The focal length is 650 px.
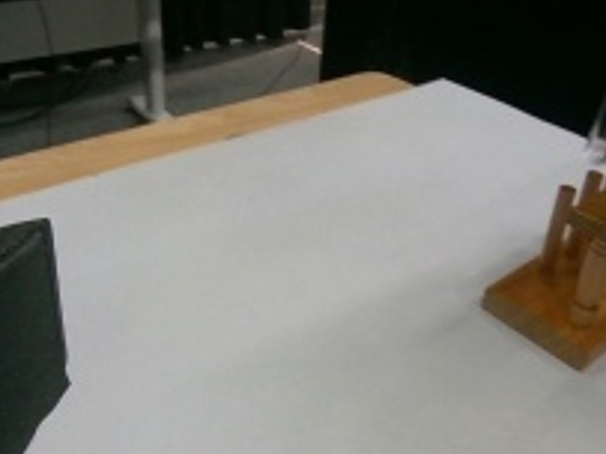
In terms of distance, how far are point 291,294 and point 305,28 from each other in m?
2.631

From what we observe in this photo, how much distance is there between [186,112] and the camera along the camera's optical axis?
82.32 inches

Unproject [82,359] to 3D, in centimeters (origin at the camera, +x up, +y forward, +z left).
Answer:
(-6.7, 32.8, 11.1)

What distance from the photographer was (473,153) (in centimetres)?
55.7

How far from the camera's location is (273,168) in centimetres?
50.9

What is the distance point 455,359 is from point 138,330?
16.9cm

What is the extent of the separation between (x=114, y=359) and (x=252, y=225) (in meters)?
0.143

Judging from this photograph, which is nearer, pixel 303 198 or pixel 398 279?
pixel 398 279

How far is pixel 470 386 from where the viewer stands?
0.329 meters

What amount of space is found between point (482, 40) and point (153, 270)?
1.038 meters

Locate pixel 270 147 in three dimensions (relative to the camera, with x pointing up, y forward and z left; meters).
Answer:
(0.065, 0.538, 0.027)

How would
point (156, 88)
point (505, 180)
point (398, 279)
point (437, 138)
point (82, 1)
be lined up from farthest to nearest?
point (156, 88) > point (82, 1) > point (437, 138) > point (505, 180) > point (398, 279)

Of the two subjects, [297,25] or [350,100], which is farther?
[297,25]

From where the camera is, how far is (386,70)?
1516 mm

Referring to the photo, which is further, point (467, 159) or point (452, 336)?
point (467, 159)

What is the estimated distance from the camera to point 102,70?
2.335m

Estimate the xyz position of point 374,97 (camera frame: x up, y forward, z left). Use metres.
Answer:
(0.141, 0.703, -0.078)

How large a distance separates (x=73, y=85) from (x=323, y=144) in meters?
1.872

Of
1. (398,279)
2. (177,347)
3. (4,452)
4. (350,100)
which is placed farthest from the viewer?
(350,100)

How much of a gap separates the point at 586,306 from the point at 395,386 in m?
0.113

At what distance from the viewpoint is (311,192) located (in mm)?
483

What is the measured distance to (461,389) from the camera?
32.7 cm

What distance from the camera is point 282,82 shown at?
2.378 metres
